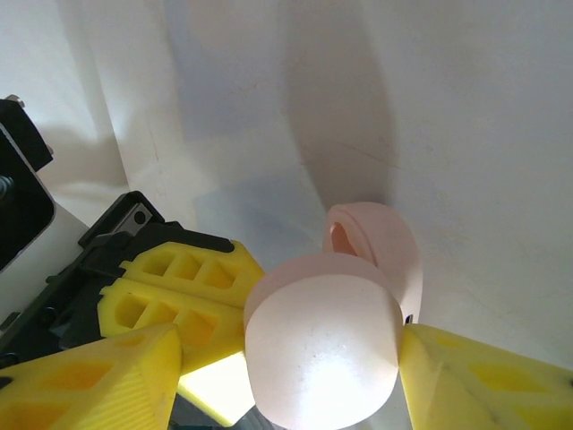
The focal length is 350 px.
Input: what depth is point (525,31) at
(Unit: centimetres)
Output: 7 cm
Input: Which is closer: point (169,303), point (506,401)?
Output: Point (506,401)
Input: depth check: point (474,365) vs point (244,81), which is farther
Output: Point (244,81)
